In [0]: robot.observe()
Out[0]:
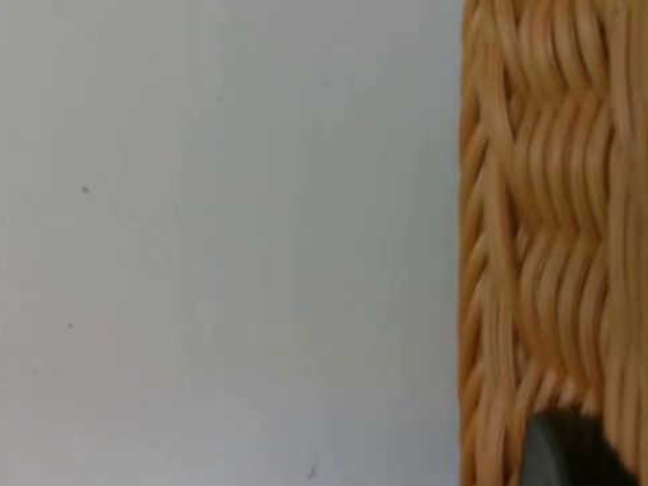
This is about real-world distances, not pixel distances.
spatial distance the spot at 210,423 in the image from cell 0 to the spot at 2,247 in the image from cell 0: 7.1 cm
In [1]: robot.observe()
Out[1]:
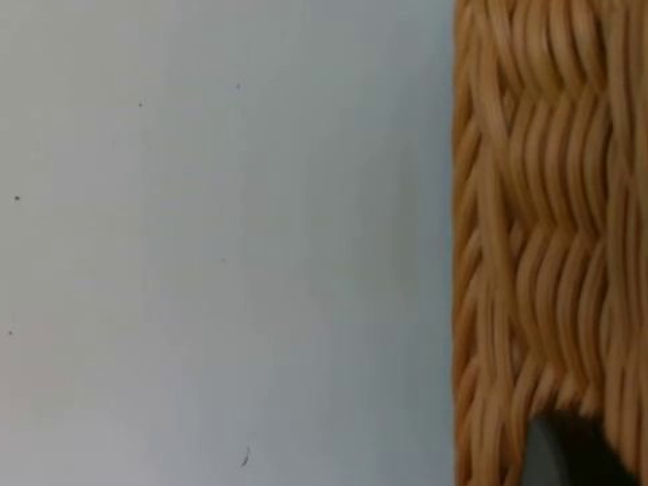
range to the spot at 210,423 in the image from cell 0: 22.1 cm
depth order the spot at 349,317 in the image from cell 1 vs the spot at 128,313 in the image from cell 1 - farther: the spot at 349,317 in the image from cell 1
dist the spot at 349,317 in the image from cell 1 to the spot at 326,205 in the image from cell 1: 4.0 cm
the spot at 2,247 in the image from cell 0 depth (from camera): 19.2 cm
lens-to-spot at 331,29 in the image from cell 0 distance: 23.0 cm
